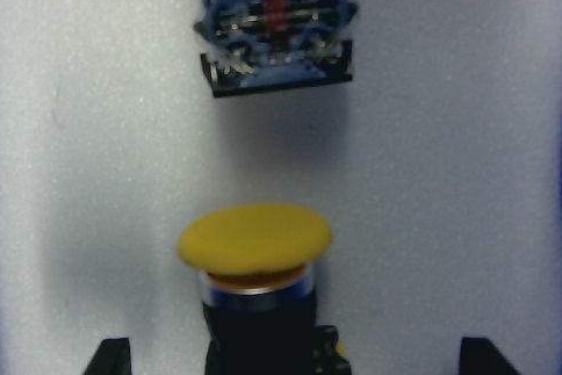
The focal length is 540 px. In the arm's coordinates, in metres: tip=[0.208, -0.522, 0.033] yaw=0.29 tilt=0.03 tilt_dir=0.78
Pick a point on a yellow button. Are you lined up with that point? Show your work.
Yellow button: at (257, 239)
Where the gripper would land: (300, 348)
Gap right in the image ≈ -0.013 m
Gap up in the image ≈ 0.038 m
Image right, in the arm's axes = (cos(yaw), sin(yaw)) = (cos(0.29), sin(0.29)) = (0.958, 0.286)
Image up, in the arm's axes = (-sin(yaw), cos(yaw)) = (-0.286, 0.958)
Move = gap right × image right + gap up × image up = -0.013 × (0.958, 0.286) + 0.038 × (-0.286, 0.958) = (-0.023, 0.033) m
Goal = tip + move = (0.208, -0.522) + (-0.023, 0.033) = (0.185, -0.489) m
Length of the move = √((-0.023)² + 0.033²) = 0.040 m
Lined up (within 0.02 m)? 0.040 ≥ 0.02, so no
